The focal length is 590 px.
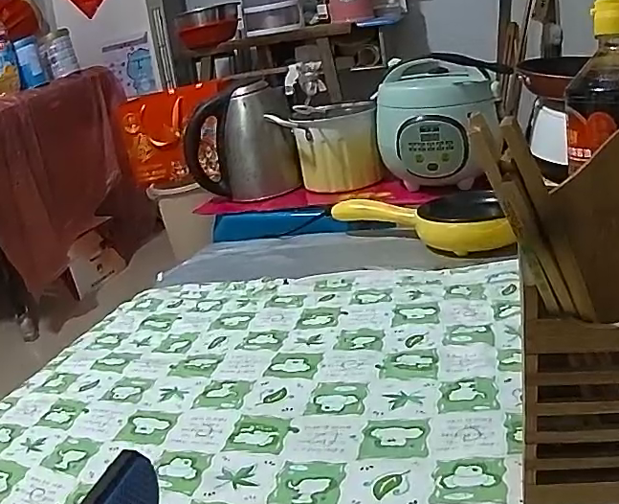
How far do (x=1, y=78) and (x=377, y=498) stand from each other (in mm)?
1779

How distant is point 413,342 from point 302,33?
181.5 centimetres

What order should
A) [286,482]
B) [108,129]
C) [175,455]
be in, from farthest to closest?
[108,129] → [175,455] → [286,482]

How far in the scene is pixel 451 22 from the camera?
7.449ft

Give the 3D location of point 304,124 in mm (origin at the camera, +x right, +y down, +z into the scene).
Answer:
(-12, -225, 1022)

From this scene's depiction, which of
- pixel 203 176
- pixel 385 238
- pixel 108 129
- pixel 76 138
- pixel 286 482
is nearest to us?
pixel 286 482

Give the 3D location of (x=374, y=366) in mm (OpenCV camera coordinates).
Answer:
(51, 90, 458)

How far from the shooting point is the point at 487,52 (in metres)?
2.289

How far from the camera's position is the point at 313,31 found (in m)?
2.052

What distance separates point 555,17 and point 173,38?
1.592 metres

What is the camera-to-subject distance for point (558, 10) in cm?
200.3

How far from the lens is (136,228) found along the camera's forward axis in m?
2.338

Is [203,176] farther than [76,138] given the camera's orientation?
No

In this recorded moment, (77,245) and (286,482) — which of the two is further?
(77,245)

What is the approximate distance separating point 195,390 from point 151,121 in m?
1.768

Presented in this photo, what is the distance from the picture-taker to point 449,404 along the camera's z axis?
1.280 ft

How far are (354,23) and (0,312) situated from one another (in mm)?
1725

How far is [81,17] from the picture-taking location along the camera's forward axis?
2321mm

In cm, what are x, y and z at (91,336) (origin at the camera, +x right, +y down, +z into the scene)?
(-24.5, 9.0, 62.0)

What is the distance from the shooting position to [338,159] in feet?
3.357

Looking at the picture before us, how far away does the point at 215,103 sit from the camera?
1.069 metres

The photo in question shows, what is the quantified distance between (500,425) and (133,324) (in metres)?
0.427

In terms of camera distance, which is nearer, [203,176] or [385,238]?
[385,238]
